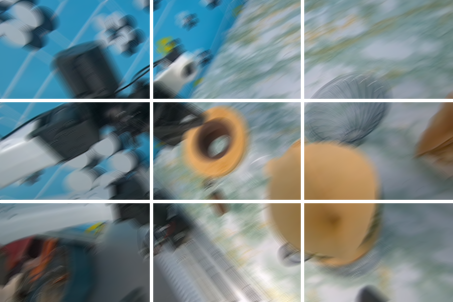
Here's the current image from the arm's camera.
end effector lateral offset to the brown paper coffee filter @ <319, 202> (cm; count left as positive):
-7.5
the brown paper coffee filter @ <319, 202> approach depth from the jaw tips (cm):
13.4
